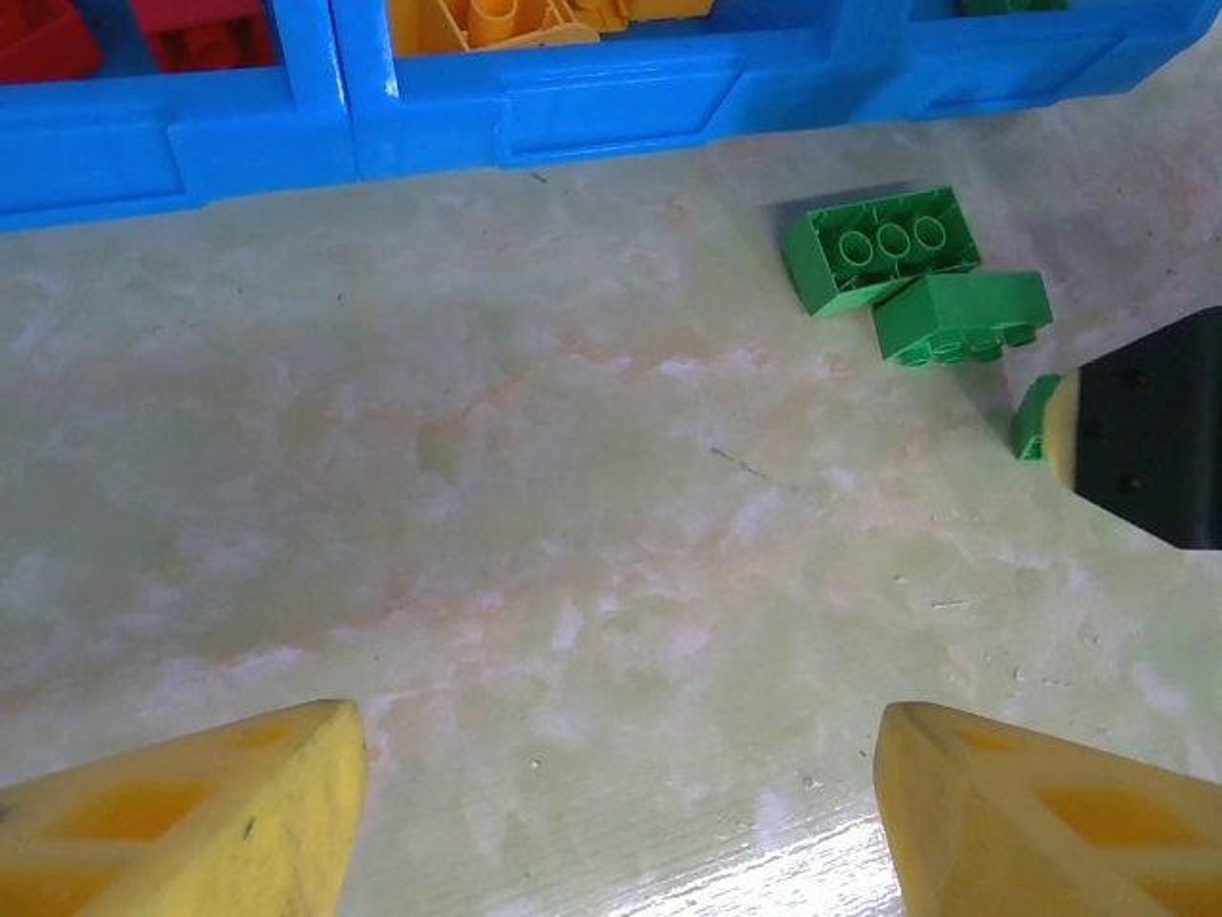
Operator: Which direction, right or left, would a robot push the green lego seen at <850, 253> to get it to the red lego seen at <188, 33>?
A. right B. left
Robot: B.
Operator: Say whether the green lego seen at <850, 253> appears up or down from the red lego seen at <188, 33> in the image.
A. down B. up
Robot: A.
